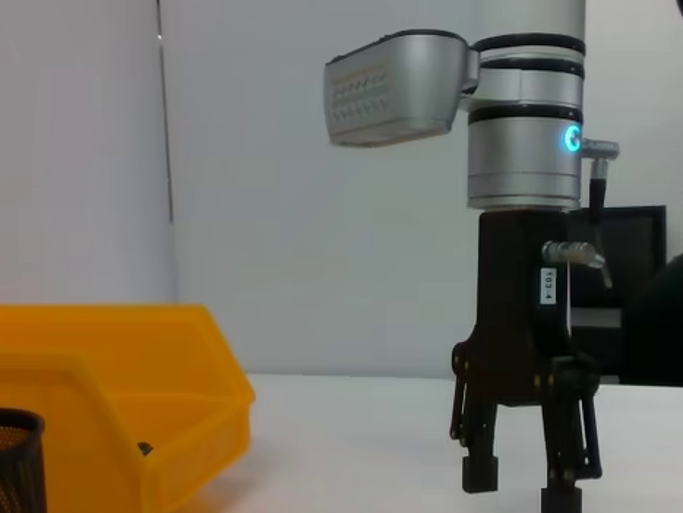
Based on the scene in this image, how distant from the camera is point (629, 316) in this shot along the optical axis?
3.796 ft

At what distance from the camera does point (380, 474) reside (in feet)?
1.94

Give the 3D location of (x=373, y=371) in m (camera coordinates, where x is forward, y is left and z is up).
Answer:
(0.861, -0.031, -0.112)

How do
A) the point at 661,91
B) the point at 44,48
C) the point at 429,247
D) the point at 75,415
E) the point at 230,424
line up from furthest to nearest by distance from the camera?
the point at 661,91
the point at 429,247
the point at 44,48
the point at 230,424
the point at 75,415

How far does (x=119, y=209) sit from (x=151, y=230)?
0.06m

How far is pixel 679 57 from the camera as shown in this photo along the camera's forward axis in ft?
7.86

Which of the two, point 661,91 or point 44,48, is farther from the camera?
point 661,91

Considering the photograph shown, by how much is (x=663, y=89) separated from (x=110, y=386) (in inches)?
84.95

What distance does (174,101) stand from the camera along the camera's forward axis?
0.89 m

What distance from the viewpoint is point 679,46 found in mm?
2393

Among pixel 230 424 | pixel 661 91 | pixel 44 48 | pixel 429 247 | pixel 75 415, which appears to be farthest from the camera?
pixel 661 91

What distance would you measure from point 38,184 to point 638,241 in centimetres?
195.8

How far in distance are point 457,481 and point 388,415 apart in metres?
0.16

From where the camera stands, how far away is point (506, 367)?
1.408 ft

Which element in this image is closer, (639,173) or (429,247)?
(429,247)

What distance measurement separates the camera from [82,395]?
0.46m

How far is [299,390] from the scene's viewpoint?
819mm

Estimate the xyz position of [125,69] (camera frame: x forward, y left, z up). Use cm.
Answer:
(83.1, 20.0, 17.4)

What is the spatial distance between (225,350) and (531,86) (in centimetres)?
27.7

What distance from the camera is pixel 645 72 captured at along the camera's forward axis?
242.7cm

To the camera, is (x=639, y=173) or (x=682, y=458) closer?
(x=682, y=458)

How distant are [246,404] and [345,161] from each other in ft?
1.10

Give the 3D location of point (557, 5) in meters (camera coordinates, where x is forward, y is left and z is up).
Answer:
(0.410, -0.100, 0.117)
